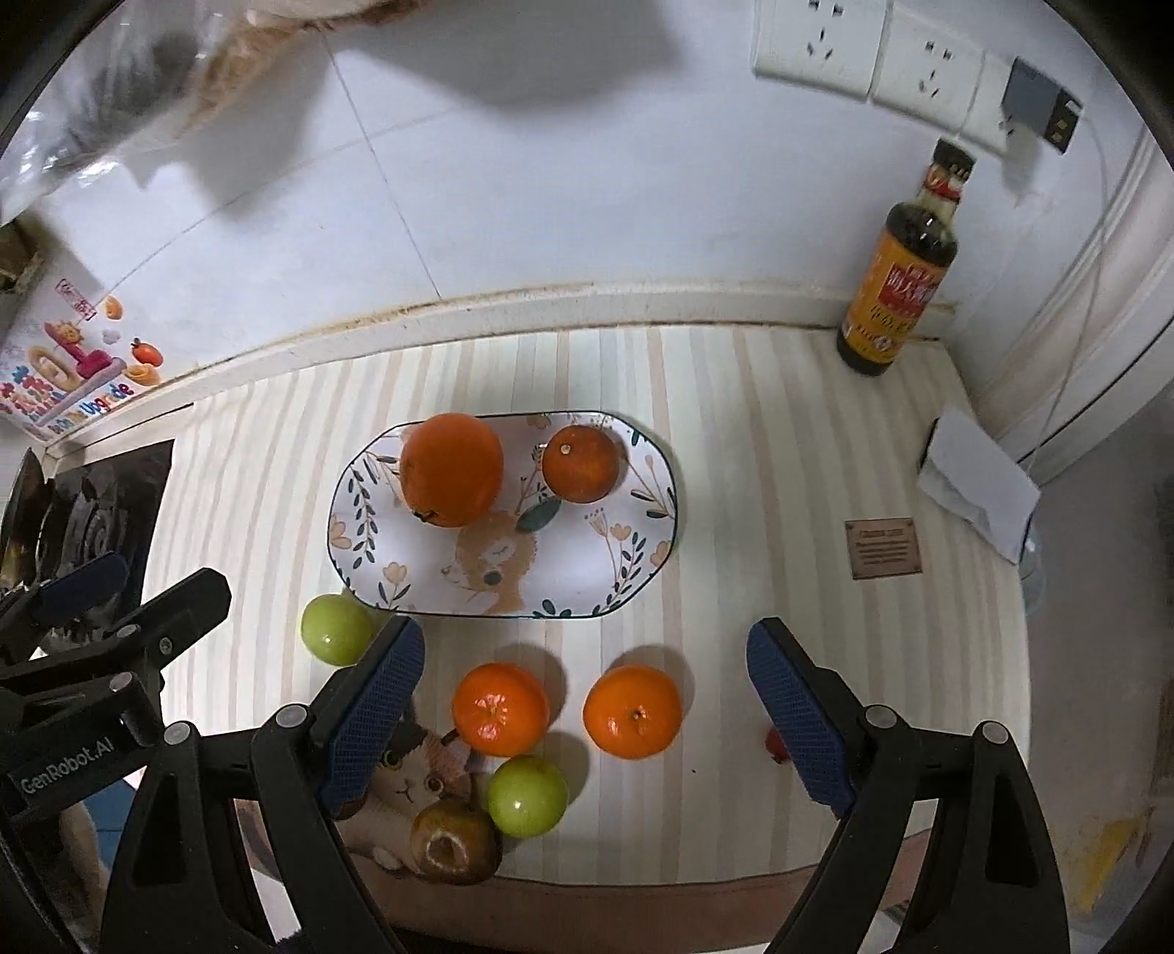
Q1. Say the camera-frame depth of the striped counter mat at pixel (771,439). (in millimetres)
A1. 357 millimetres

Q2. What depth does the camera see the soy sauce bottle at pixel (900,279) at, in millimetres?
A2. 261 millimetres

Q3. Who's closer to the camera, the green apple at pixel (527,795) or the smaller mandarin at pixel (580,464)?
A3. the green apple

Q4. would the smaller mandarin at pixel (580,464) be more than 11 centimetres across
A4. no

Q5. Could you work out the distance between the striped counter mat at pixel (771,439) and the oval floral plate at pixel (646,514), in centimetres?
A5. 13.0 centimetres

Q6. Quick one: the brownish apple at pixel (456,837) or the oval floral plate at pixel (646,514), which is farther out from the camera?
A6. the oval floral plate

